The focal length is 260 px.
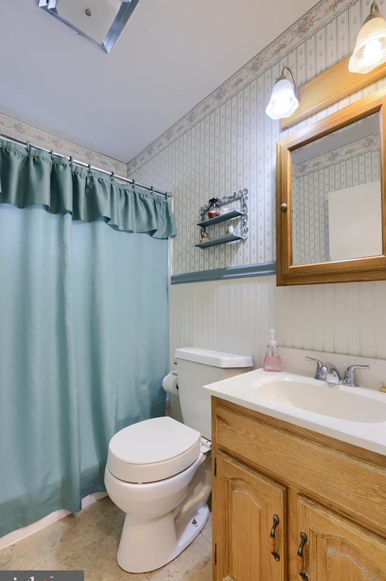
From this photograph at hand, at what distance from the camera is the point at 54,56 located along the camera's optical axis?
53.5 inches

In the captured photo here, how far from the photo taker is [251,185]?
138cm

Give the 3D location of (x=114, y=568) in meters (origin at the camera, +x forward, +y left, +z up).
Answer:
(1.09, 0.33, -1.16)

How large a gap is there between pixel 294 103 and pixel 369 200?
0.55m

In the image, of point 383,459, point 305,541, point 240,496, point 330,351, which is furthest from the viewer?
point 330,351

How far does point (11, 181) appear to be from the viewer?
1.24m

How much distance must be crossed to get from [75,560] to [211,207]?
1.81 m

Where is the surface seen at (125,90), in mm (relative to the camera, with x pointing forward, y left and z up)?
(1571, 404, 1200)

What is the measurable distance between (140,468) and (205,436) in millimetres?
434

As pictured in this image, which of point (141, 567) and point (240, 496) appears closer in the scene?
point (240, 496)

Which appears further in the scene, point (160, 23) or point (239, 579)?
point (160, 23)

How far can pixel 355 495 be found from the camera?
604 millimetres

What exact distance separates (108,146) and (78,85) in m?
0.59

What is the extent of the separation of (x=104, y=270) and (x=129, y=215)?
41 centimetres

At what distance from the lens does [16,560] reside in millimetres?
1132

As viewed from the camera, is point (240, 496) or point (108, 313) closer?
point (240, 496)

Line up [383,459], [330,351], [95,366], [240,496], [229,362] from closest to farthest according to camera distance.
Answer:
1. [383,459]
2. [240,496]
3. [330,351]
4. [229,362]
5. [95,366]

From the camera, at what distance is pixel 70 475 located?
53.0 inches

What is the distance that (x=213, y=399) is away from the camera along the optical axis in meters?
0.94

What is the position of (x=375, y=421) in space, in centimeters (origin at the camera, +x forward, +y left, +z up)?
(83, -58, -41)

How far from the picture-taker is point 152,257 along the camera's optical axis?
182 centimetres

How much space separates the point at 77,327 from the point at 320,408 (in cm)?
124

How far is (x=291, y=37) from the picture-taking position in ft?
4.07
